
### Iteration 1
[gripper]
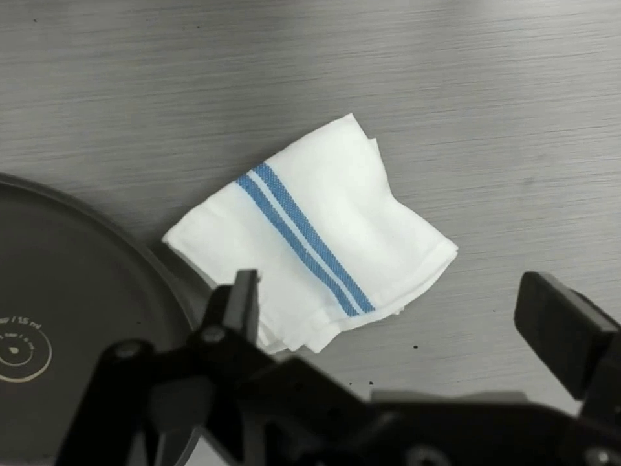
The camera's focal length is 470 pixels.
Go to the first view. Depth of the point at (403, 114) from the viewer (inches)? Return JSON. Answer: {"result_in": 14.2}
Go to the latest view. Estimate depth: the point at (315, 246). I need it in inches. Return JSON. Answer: {"result_in": 14.5}

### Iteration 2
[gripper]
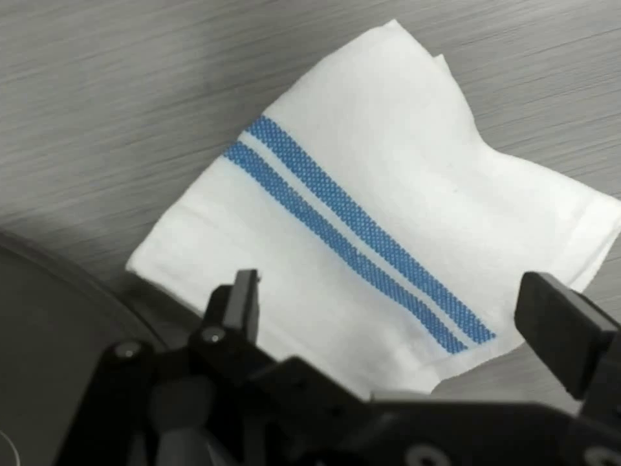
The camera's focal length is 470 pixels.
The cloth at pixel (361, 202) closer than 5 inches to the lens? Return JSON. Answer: {"result": false}

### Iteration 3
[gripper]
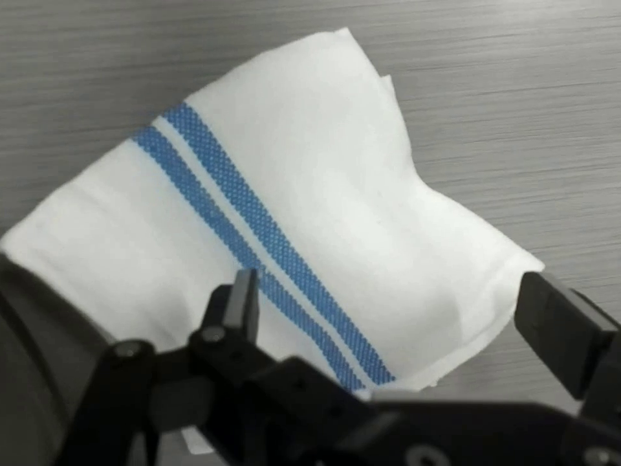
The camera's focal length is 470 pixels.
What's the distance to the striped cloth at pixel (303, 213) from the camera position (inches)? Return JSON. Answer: {"result_in": 7.4}
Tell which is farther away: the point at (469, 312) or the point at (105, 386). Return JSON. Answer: {"result": "point at (469, 312)"}

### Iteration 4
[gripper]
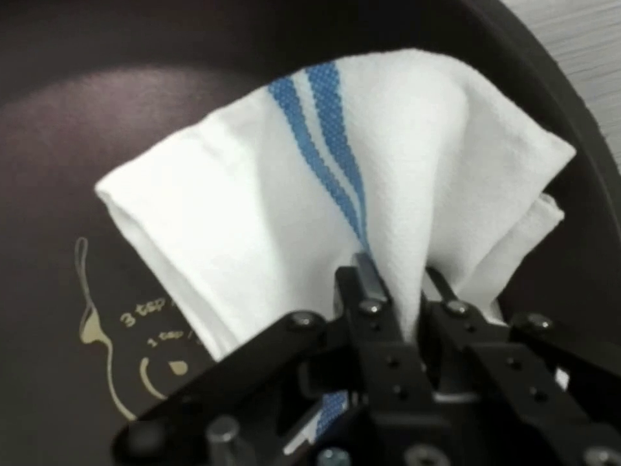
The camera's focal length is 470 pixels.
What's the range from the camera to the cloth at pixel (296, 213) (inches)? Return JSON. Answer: {"result_in": 6.6}

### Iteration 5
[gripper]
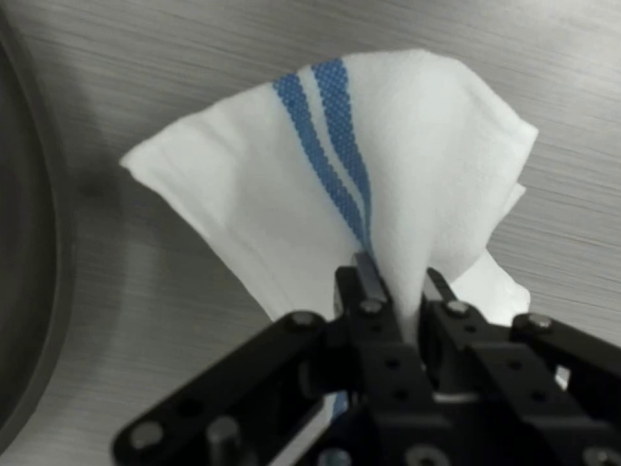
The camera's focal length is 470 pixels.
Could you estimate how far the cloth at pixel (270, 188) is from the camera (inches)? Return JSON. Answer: {"result_in": 7.0}
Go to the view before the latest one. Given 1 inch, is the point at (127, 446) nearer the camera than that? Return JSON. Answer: {"result": false}
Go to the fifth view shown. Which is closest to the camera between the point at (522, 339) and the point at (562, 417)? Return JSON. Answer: {"result": "point at (562, 417)"}
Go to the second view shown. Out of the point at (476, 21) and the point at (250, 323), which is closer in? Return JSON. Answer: {"result": "point at (250, 323)"}
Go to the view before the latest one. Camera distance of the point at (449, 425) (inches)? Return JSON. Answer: {"result_in": 3.2}
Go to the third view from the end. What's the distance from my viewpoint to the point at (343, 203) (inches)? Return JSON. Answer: {"result_in": 7.6}
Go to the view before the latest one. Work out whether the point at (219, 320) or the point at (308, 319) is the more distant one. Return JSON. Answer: {"result": "point at (219, 320)"}
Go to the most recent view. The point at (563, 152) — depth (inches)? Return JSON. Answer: {"result_in": 9.1}
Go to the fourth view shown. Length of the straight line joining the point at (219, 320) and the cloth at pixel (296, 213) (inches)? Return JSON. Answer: {"result_in": 1.9}
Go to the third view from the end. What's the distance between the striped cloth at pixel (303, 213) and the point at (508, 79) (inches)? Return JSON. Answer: {"result_in": 4.6}
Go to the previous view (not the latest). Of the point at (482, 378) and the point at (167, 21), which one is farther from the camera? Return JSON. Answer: {"result": "point at (167, 21)"}
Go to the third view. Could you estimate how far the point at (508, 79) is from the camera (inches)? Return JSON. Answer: {"result_in": 8.7}
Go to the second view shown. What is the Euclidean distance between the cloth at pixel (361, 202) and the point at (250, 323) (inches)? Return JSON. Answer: {"result_in": 3.8}
